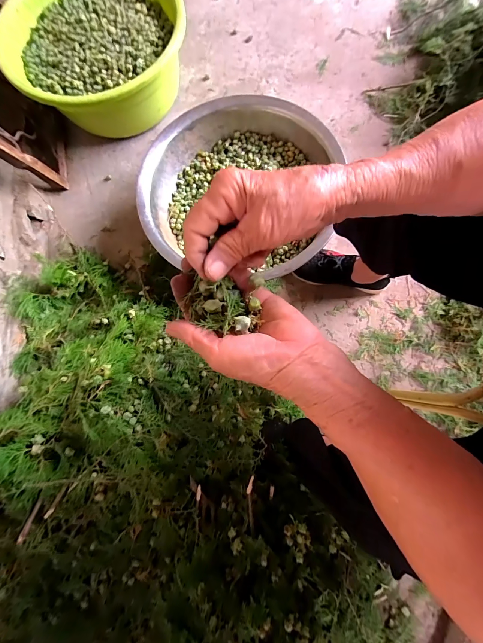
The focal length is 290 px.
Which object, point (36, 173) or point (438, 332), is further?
point (36, 173)

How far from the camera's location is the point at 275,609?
45.3 cm

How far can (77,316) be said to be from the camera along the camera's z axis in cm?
72.2

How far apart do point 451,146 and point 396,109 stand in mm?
746

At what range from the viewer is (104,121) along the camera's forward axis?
72.0 centimetres

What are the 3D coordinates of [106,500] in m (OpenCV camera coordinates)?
(-0.221, 0.297, 0.516)

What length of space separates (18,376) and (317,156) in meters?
0.839

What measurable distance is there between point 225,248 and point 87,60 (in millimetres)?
833

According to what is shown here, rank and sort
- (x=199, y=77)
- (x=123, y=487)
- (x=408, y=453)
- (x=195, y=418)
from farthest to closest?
1. (x=199, y=77)
2. (x=195, y=418)
3. (x=123, y=487)
4. (x=408, y=453)

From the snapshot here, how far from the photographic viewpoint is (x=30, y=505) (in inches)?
19.90

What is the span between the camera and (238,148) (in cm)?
71.5

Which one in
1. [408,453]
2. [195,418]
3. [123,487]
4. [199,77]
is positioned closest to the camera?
[408,453]

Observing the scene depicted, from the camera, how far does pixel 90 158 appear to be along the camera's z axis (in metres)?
0.807

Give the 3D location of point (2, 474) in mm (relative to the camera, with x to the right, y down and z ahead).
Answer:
(-361, 230, 477)

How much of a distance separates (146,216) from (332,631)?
82.2 cm

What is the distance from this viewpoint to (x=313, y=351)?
21.8 centimetres

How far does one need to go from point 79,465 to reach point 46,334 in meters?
0.328

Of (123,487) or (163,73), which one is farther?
(163,73)

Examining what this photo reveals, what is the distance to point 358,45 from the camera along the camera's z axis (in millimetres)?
798

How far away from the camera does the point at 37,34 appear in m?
0.726

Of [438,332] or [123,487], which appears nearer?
[123,487]

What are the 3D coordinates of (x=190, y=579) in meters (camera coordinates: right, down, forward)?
(-0.073, 0.382, 0.461)

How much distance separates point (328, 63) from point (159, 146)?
1.951ft
